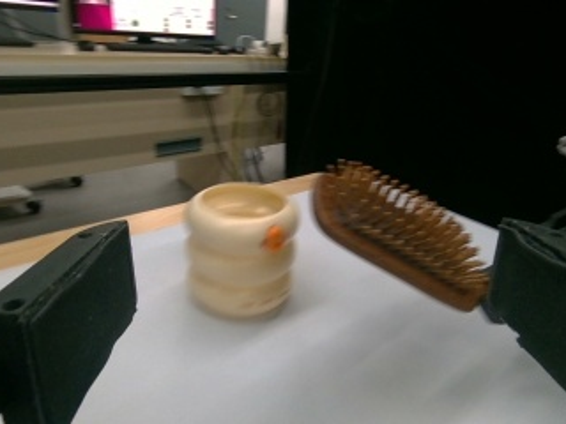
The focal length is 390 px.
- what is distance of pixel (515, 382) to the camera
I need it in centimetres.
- Pixel (515, 382) sits about 30.7 centimetres away.
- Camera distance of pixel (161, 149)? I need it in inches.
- I'd say 61.9 inches.
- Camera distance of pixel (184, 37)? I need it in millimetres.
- It's about 1748 millimetres away.
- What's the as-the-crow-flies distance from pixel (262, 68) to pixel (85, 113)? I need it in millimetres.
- The distance is about 773 millimetres.
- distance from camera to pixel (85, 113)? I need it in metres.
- Somewhere near 1.329 metres.
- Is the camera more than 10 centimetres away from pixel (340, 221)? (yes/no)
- yes
